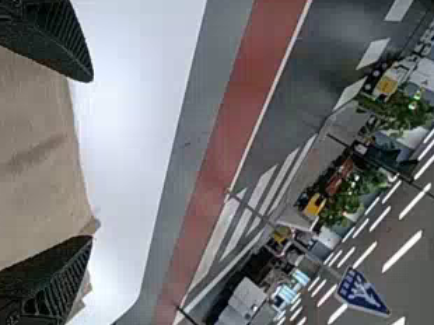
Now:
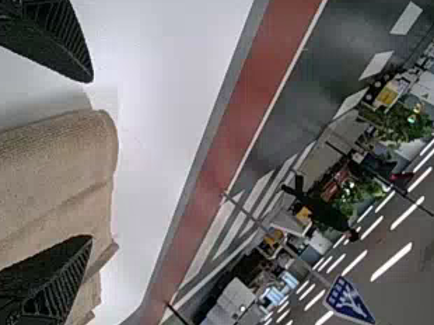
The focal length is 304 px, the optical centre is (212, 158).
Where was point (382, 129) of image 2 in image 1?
[384, 118]
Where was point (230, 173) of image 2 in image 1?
[231, 170]
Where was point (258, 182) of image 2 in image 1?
[261, 179]
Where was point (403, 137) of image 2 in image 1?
[406, 125]
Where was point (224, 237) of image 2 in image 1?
[231, 236]
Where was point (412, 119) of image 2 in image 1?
[413, 106]
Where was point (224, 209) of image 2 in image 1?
[229, 207]
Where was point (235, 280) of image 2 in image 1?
[245, 280]
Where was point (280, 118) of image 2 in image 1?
[279, 111]
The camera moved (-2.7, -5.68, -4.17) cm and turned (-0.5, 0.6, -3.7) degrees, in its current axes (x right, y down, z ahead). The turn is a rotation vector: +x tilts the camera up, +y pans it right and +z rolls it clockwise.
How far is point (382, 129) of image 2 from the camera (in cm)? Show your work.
Match in image 1: (384, 118)
Lens distortion: small
Corrected for the turn = (384, 118) rotated by (0.5, -0.6, 3.7) degrees = (382, 127)
Shift in y = 127 − 129 = -2 px, too small to triangulate
Depth by eye ≈ 790.6 cm
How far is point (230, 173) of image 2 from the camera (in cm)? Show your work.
Match in image 1: (231, 170)
Lens distortion: small
Corrected for the turn = (231, 170) rotated by (0.5, -0.6, 3.7) degrees = (227, 168)
Shift in y = 168 − 173 = -5 px, too small to triangulate
Depth by eye ≈ 346.1 cm
